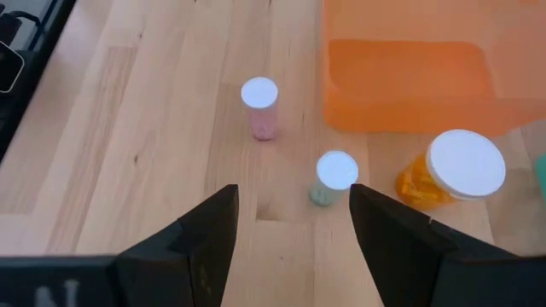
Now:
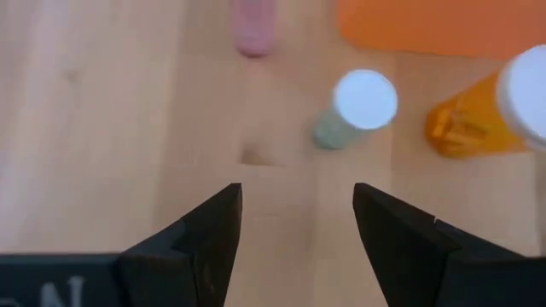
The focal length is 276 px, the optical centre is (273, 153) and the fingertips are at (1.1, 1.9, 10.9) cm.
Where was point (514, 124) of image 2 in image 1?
[440, 183]
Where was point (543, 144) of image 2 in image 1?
[463, 195]
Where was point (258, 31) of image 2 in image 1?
[266, 123]
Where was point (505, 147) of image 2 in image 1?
[444, 199]
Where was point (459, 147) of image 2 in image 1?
[420, 200]
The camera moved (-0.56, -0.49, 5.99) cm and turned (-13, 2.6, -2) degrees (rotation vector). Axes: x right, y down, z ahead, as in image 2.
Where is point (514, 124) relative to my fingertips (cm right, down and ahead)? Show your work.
Match in image 1: (440, 183)
Lens distortion: small
Without the rotation = (440, 183) rotated by (13, -2.6, 2) degrees = (423, 126)
Disparity in x = 423 - 514 = -91 px
Pixels from centre = 423 - 273 = 150 px
Depth = (focal length * move right - pixels from centre * move ahead) / disparity = (276 * (-0.56) - 150 * 5.99) / (-91) = (-154.56 - 898.5) / (-91) = -1053.06 / (-91) = 11.6 cm
Right of the camera ~ 10.3 cm
Down from the camera ~ -1.2 cm
From the fingertips = (right, down, depth) - fingertips = (10.3, -1.2, 11.6) - (1.1, 1.9, 10.9) = (9.2, -3.1, 0.7) cm
Between the fingers? no
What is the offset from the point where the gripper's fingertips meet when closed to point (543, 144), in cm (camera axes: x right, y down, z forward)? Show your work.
Match in image 1: (463, 195)
Lens distortion: small
Without the rotation = (463, 195) rotated by (13, -2.6, 2) degrees = (443, 138)
Disparity in x = 443 - 543 = -100 px
Pixels from centre = 443 - 273 = 170 px
Depth = (focal length * move right - pixels from centre * move ahead) / disparity = (276 * (-0.56) - 170 * 5.99) / (-100) = (-154.56 - 1018.3) / (-100) = -1172.86 / (-100) = 11.7 cm
Right of the camera ~ 11.6 cm
Down from the camera ~ -0.4 cm
From the fingertips = (right, down, depth) - fingertips = (11.6, -0.4, 11.7) - (1.1, 1.9, 10.9) = (10.5, -2.3, 0.8) cm
Between the fingers? no
